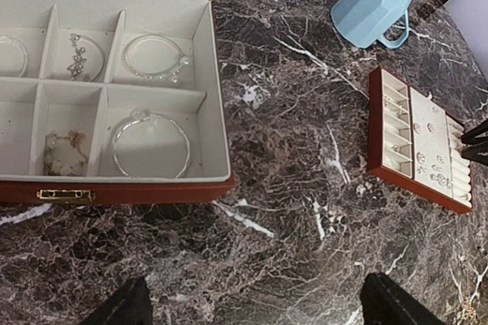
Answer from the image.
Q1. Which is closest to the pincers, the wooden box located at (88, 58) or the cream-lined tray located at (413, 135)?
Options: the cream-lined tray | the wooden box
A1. the wooden box

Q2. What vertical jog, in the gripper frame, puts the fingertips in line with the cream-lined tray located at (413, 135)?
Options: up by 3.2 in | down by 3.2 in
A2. down by 3.2 in

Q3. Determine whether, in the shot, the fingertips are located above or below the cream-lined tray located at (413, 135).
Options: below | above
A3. below

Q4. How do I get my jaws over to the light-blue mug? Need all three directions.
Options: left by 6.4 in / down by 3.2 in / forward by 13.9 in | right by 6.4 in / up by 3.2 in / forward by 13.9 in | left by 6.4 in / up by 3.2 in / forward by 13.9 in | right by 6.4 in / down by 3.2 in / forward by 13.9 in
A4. right by 6.4 in / up by 3.2 in / forward by 13.9 in

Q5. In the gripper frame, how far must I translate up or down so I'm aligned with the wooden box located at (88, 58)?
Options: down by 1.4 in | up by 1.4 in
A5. up by 1.4 in

